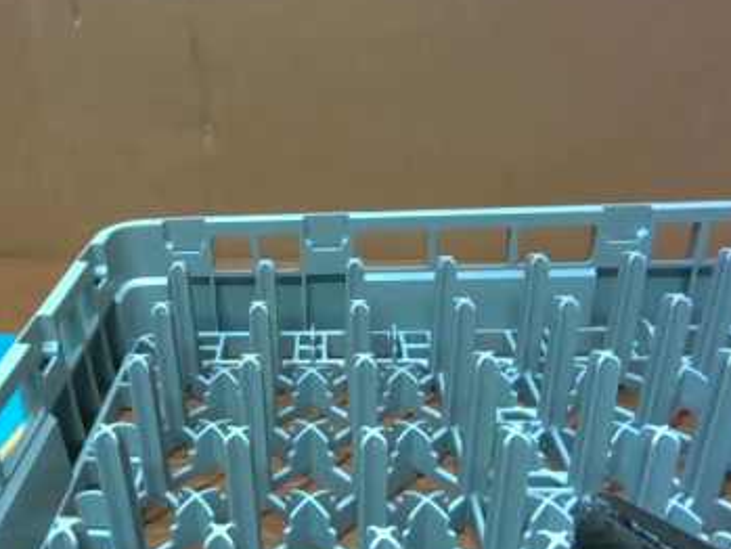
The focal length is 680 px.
**Question:** How much distance separates the camera from pixel 160,365?
**Answer:** Approximately 36.4 centimetres.

**Question:** In three-dimensional space, how far apart are pixel 3,112 and pixel 715,185?
**Answer:** Approximately 62.0 centimetres.

**Question:** How far off is pixel 160,365 from pixel 55,200?
**Answer:** Approximately 34.6 centimetres.

